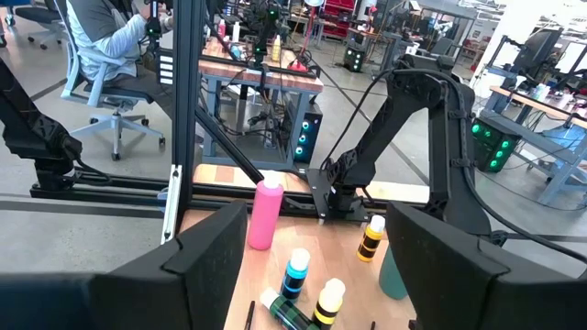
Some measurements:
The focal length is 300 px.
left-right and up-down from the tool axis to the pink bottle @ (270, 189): 5 cm left / 17 cm down.
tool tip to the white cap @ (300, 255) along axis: 28 cm.
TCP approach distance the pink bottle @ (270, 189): 38 cm.
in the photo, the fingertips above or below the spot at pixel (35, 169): Below.
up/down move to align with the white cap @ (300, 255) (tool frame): 24 cm down.
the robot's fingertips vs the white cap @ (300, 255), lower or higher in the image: Higher.
